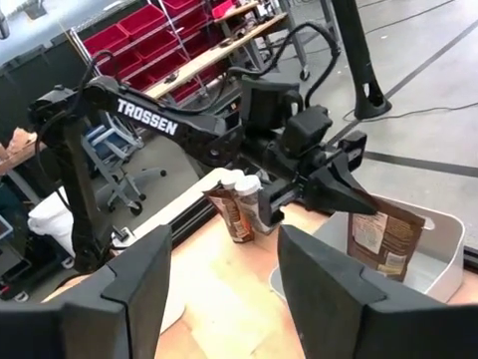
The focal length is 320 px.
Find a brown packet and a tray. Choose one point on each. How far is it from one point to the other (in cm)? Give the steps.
Brown packet: at (383, 233), depth ~ 35.5 cm
Tray: at (447, 247), depth ~ 37.7 cm
Gap in the image plane ~ 9.1 cm
Depth gap = 37.7 - 35.5 = 2.2 cm
Straight-line distance = sqrt(gap in the image plane**2 + depth gap**2) = sqrt(9.1**2 + 2.2**2) = 9.4 cm
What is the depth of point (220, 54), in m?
3.242
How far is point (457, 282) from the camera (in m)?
0.363
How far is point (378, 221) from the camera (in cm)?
35.8
